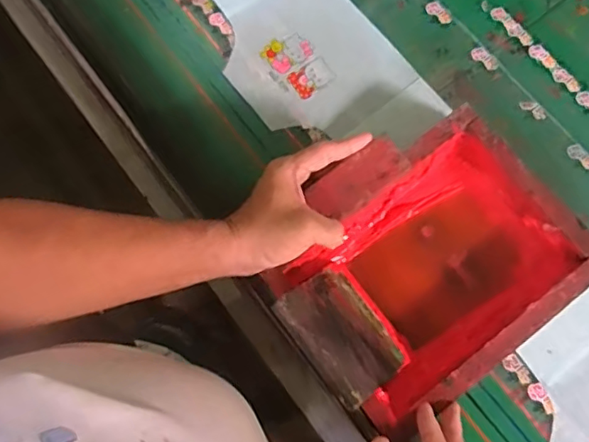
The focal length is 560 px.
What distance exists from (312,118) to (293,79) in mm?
53

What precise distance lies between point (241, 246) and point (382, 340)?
6.34 inches

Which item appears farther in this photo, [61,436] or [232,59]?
[232,59]

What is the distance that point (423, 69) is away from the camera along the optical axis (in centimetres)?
63.1

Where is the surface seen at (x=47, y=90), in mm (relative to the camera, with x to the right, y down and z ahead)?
(-933, -493, 2133)

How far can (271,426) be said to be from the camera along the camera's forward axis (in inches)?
51.36

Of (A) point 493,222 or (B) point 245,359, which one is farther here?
(B) point 245,359

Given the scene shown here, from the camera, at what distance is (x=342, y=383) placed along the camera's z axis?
0.478 m

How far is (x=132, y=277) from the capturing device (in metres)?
0.474

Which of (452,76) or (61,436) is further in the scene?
(452,76)

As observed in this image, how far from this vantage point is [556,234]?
522 millimetres

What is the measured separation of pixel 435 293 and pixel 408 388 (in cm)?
9.9

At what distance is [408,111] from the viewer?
615 millimetres

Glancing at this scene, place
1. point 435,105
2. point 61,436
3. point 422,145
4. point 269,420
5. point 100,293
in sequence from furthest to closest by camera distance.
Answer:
point 269,420 > point 435,105 > point 422,145 > point 100,293 > point 61,436

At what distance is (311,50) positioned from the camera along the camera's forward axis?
2.100 ft

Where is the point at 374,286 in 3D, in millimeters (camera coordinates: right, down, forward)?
(83, 67, 570)

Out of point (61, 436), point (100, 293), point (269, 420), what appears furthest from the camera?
point (269, 420)

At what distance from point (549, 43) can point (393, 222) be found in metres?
0.278

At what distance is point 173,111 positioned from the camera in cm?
68.0

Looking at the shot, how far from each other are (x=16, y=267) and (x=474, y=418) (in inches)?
16.71

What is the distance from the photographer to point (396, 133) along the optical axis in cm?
61.4

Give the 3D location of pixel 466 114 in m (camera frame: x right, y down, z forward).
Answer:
(0.172, -0.107, 0.550)

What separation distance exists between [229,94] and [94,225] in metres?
0.260
